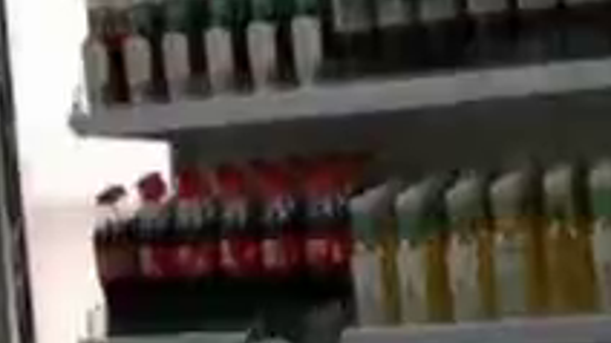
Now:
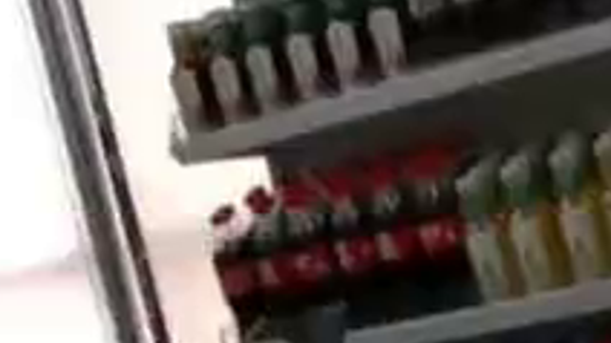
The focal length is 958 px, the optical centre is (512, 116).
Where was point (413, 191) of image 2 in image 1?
[307, 203]
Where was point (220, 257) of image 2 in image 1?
[100, 237]
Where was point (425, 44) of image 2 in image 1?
[343, 59]
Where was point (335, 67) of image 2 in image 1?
[251, 67]
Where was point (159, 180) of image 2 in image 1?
[56, 148]
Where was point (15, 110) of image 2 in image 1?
out of view
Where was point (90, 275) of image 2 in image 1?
out of view
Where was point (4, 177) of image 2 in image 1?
out of view
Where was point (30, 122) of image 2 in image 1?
out of view
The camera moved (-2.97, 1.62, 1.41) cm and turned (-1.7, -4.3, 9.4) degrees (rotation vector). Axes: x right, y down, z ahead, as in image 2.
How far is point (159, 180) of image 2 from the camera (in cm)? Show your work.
Same point in image 1: (56, 148)
Lens distortion: small
Without the rotation = (56, 148) rotated by (1.7, 4.3, -9.4) degrees = (150, 185)
Shift in x = 150 − 159 = -9 px, too small to triangulate
Depth ≈ 229.9 cm
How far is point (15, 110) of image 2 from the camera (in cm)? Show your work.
Same point in image 1: out of view, so can't triangulate
Depth ≈ 242.7 cm
